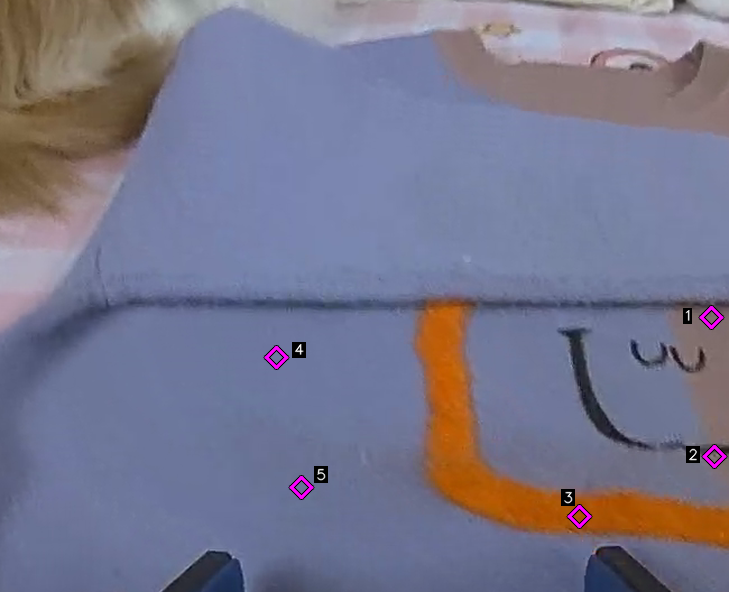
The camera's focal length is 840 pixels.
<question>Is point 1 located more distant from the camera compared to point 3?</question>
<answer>Yes.</answer>
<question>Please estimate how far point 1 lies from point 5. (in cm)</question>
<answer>13.7 cm.</answer>
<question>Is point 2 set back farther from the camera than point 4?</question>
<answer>No.</answer>
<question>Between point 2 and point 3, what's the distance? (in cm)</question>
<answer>4.4 cm.</answer>
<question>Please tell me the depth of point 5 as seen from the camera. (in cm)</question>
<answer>19.9 cm.</answer>
